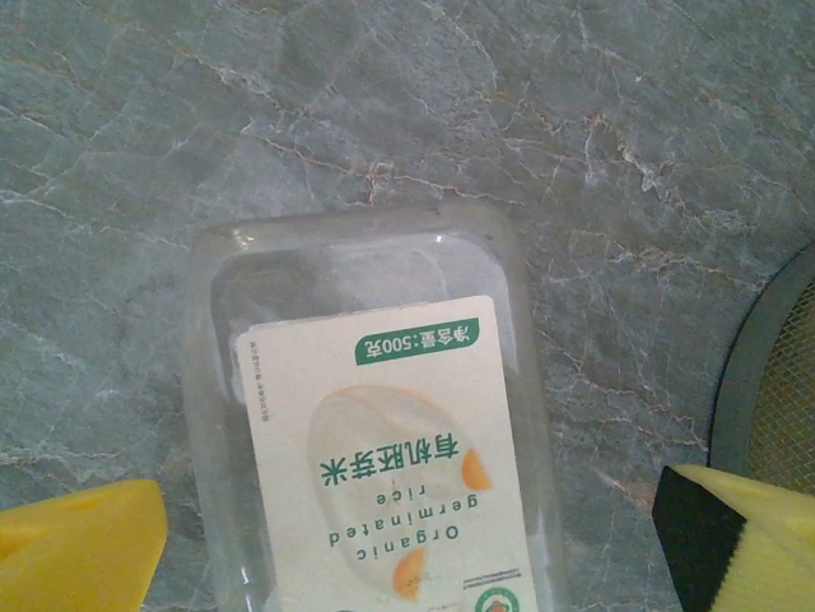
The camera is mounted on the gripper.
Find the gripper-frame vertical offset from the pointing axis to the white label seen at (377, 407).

Down by 28 millimetres.

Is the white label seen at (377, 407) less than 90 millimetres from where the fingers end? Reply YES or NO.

YES.

